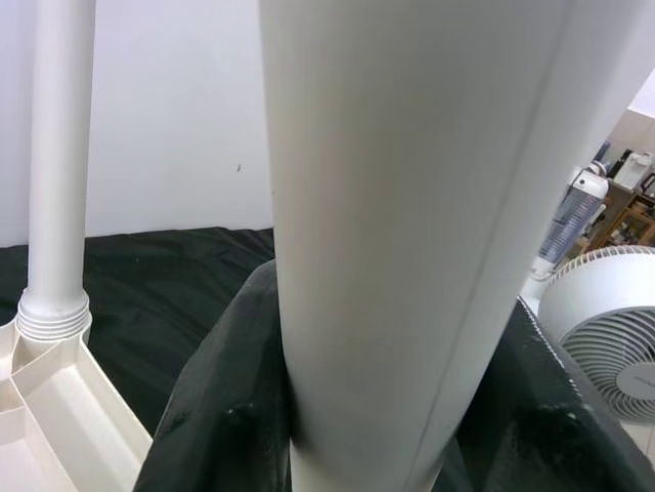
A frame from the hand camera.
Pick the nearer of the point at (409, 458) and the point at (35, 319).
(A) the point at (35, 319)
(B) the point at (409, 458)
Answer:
B
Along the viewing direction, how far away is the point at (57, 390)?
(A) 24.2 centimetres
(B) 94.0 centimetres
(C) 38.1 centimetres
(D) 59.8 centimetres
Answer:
C
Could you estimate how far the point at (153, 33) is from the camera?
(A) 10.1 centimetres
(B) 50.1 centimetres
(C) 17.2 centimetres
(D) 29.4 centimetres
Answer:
B
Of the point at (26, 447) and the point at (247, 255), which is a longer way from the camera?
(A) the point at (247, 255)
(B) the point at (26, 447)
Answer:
A
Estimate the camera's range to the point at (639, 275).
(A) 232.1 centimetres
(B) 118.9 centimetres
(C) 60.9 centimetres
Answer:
C
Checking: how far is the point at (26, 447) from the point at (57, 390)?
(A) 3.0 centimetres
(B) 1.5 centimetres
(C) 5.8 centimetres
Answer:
C
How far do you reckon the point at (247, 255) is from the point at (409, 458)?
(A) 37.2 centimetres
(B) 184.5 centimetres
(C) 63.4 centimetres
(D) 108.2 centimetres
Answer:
C
